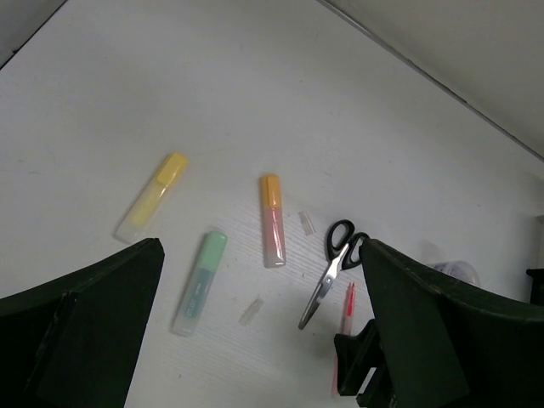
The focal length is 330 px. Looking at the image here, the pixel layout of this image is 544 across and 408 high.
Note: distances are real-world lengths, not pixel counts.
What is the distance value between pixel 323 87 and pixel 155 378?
44.4 centimetres

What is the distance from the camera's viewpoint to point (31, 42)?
0.38 m

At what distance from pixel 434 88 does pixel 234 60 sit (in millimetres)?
366

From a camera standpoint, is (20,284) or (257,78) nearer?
(20,284)

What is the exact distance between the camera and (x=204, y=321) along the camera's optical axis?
374 millimetres

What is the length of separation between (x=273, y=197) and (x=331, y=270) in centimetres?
12.3

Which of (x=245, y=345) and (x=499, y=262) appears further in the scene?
(x=499, y=262)

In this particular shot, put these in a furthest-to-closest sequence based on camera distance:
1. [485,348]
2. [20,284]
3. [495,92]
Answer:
1. [495,92]
2. [20,284]
3. [485,348]

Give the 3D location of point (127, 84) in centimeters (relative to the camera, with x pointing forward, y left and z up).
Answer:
(40.5, 18.0, 15.2)

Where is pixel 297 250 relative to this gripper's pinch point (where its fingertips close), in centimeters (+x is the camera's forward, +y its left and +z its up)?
(28.1, -3.5, -3.7)

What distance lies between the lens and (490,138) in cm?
61.1

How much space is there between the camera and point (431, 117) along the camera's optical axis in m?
0.57

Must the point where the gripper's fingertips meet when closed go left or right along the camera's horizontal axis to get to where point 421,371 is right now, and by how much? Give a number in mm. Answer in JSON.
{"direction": "right", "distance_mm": 47}

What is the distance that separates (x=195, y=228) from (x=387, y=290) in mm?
306

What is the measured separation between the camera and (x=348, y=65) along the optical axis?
20.99 inches

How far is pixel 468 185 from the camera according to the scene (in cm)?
56.2

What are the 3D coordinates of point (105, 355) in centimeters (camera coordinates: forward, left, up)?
(10.0, 5.1, -4.5)

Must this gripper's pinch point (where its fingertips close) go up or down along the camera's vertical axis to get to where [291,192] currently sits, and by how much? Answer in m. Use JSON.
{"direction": "up", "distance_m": 0.038}

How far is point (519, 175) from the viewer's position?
615mm

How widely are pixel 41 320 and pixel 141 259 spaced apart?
0.180 ft

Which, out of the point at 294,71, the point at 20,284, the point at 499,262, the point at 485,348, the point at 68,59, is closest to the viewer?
the point at 485,348

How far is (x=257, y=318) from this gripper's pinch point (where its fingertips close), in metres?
0.27

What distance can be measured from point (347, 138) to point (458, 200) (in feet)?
0.73

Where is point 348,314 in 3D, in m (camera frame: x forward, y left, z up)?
(0.431, -0.097, -0.138)

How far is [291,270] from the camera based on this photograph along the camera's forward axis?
0.42 m

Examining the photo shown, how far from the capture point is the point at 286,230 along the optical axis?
0.43m

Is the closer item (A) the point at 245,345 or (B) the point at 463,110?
(A) the point at 245,345
